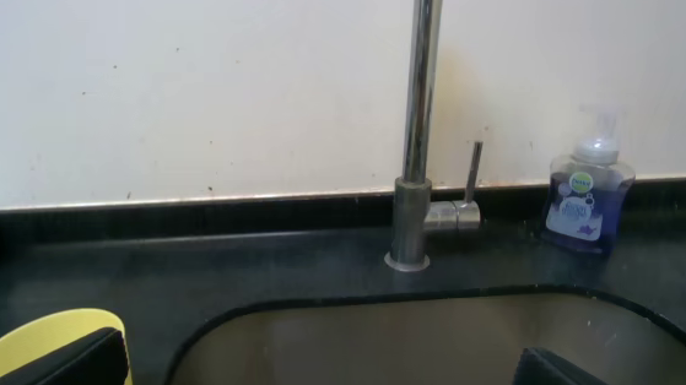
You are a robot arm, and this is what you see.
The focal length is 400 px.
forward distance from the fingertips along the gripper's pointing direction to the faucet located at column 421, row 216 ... 29 centimetres
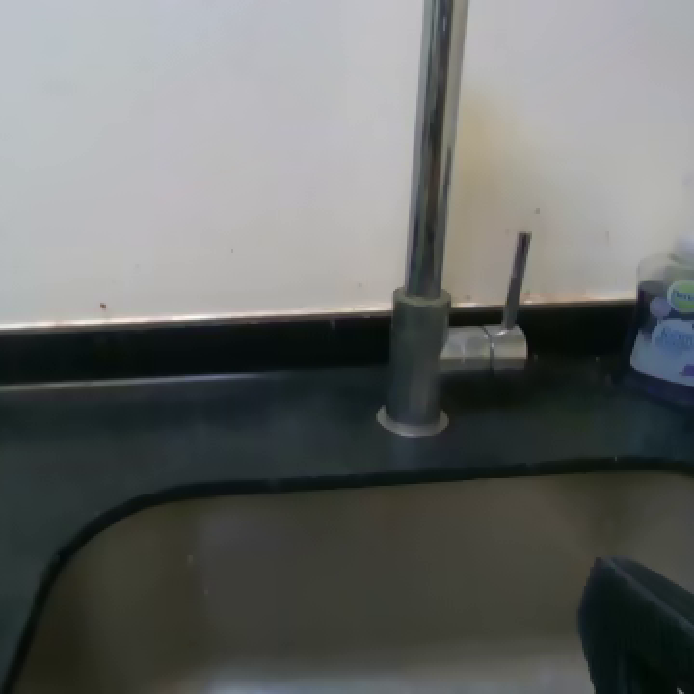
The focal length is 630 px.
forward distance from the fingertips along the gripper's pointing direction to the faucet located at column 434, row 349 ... 29 centimetres
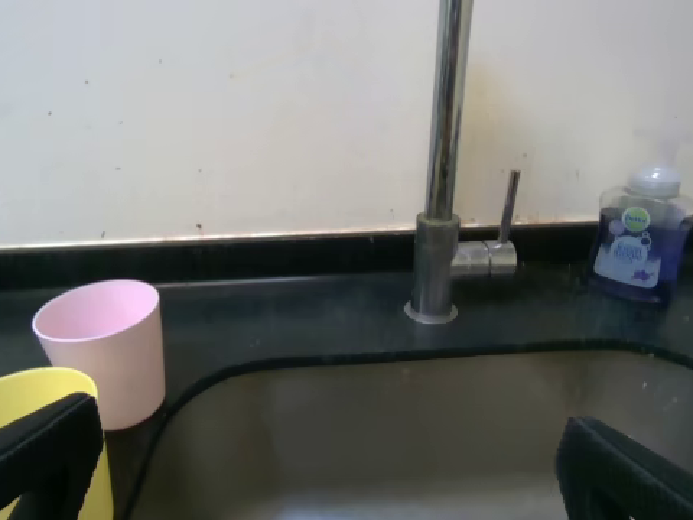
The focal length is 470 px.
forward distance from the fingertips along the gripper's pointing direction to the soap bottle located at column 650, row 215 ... 33 centimetres
